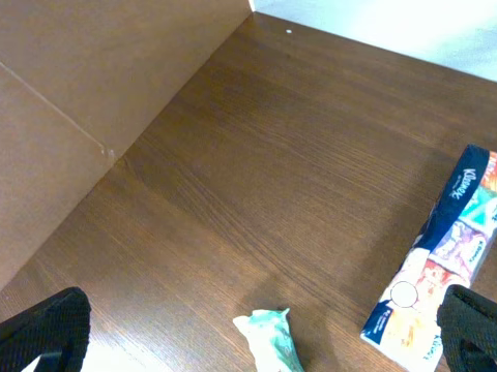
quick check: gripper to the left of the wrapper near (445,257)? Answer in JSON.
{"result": true}
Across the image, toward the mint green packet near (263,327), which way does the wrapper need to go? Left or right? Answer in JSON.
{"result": "left"}
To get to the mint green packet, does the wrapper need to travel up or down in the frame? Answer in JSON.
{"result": "down"}
